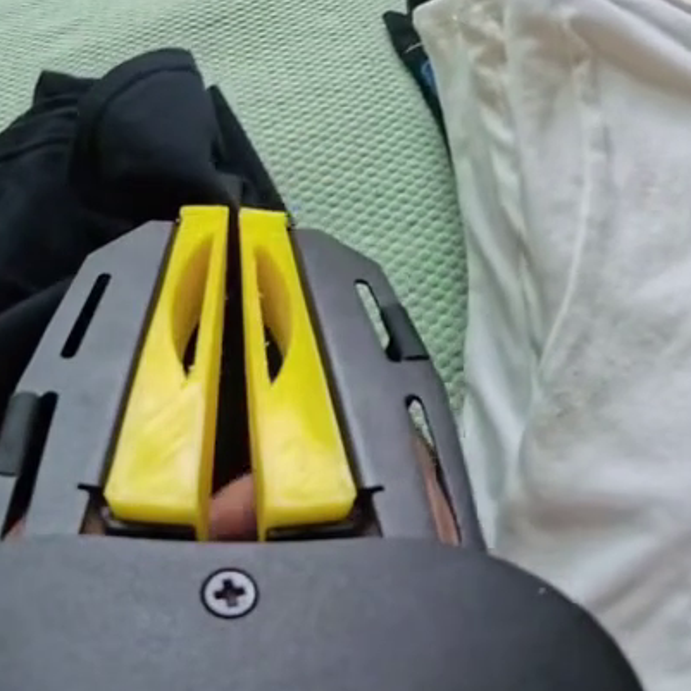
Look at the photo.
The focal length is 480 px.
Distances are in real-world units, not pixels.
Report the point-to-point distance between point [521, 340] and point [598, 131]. 0.083 m
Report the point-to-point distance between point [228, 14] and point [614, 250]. 0.319 m
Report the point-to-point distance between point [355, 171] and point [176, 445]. 0.221 m
